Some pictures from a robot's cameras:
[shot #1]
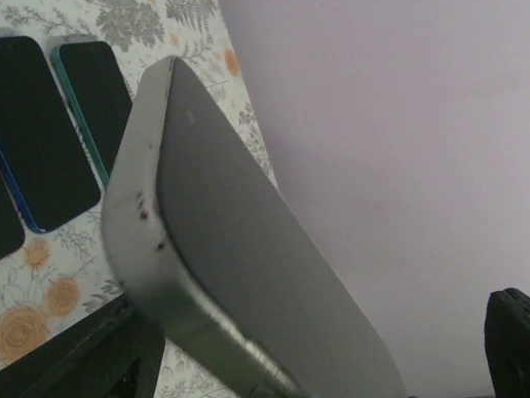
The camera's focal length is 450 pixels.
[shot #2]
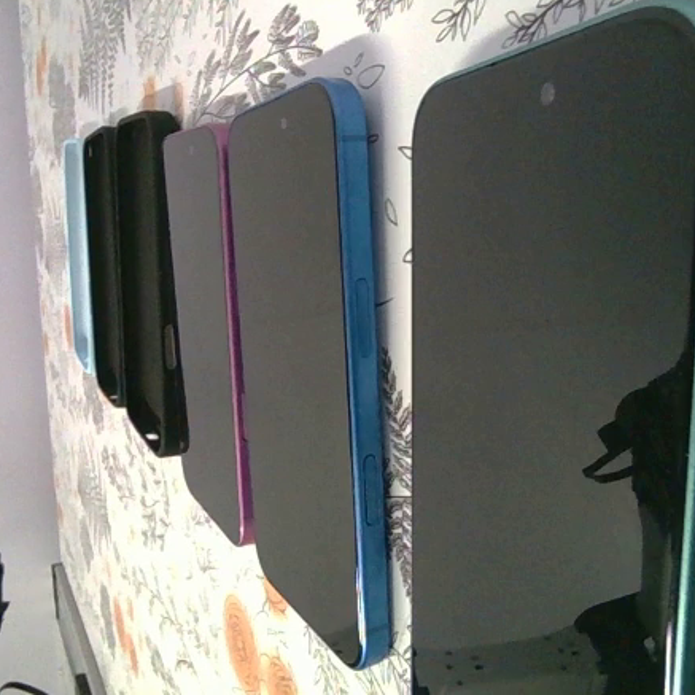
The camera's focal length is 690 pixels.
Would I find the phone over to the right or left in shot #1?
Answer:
left
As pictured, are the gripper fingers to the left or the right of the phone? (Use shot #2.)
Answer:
left
